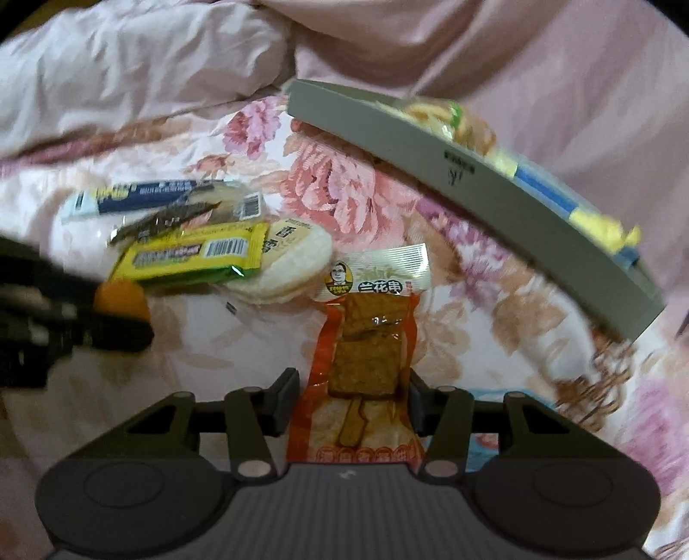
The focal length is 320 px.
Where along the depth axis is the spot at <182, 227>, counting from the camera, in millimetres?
The spot at <182, 227> sits about 190 millimetres away.
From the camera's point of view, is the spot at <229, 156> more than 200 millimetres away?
Yes
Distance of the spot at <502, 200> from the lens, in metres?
About 0.171 metres.
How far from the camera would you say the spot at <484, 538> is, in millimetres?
The camera is 34 millimetres from the spot at <484, 538>.
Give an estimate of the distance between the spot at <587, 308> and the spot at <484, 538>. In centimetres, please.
The distance is about 18.9 centimetres.
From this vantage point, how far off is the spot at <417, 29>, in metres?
About 0.319 metres from the camera.
